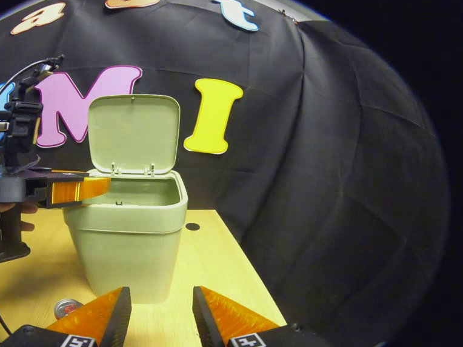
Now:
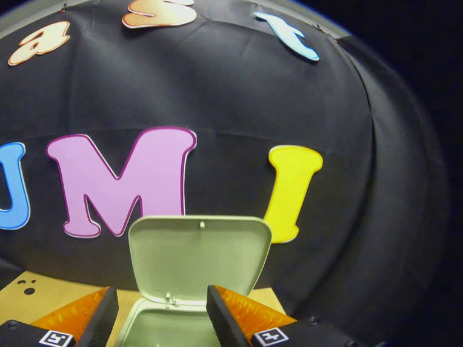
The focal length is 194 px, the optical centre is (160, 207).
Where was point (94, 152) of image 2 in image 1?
[69, 82]
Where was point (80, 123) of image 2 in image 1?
[61, 65]
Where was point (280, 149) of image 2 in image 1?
[204, 80]
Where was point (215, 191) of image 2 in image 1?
hidden
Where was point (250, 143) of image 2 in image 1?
[181, 76]
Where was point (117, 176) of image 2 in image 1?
[83, 96]
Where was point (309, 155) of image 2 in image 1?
[229, 86]
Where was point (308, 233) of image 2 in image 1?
[237, 150]
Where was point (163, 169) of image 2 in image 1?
[116, 92]
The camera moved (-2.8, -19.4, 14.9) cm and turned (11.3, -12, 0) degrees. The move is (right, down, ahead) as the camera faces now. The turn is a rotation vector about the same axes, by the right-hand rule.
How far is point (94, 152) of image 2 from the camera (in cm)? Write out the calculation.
Same point in image 1: (69, 82)
Lens distortion: too large to triangulate
Estimated depth ~ 39.9 cm
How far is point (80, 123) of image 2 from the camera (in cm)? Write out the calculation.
Same point in image 1: (61, 65)
Lens distortion: too large to triangulate
Estimated depth ~ 37.5 cm
